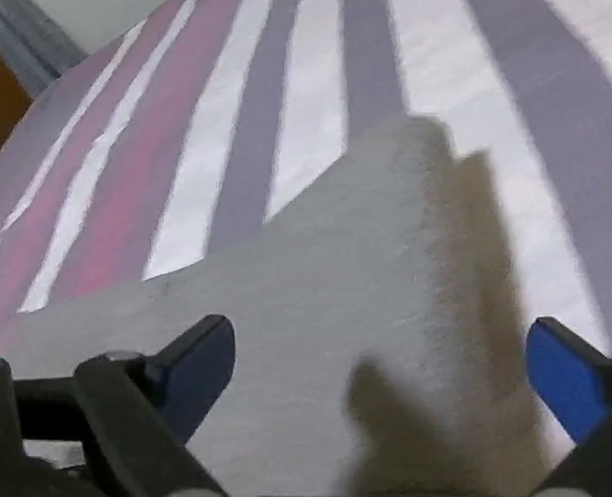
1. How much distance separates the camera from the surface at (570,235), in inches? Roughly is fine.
8 in
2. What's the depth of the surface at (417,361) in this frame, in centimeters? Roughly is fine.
20 cm
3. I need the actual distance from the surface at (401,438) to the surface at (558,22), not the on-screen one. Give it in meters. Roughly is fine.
0.24 m
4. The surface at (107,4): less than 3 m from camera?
Yep
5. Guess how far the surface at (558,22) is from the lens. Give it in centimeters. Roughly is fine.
30 cm
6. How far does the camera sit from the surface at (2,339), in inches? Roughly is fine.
20 in
